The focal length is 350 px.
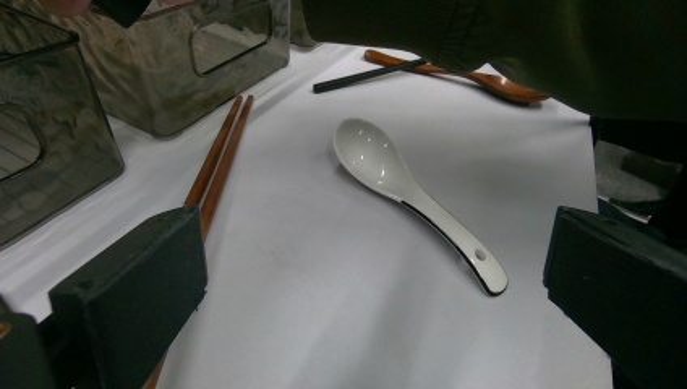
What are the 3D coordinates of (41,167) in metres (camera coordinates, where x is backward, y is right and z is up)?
(-0.160, -0.139, 0.012)

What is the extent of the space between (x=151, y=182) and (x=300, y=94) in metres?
0.14

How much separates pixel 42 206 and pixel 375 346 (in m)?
0.17

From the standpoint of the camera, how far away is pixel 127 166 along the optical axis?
208 mm

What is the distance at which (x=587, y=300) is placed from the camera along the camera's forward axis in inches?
2.85

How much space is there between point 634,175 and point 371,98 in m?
1.40

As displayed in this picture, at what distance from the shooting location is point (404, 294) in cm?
17.3

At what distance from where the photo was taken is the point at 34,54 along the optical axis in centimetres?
14.0

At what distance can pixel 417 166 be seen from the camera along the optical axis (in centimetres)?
24.3

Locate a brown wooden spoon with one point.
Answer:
(494, 80)

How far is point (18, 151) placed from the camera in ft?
0.49

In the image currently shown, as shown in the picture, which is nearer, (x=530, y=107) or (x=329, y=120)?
(x=329, y=120)

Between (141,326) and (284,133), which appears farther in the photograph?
(284,133)

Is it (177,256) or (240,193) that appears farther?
(240,193)

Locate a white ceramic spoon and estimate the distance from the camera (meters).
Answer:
(404, 190), 0.207 meters

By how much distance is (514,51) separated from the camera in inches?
7.09

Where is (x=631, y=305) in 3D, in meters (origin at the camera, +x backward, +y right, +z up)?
(-0.064, 0.052, -0.020)

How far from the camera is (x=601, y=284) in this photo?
6.9cm

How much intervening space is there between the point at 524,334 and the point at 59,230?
0.23 metres
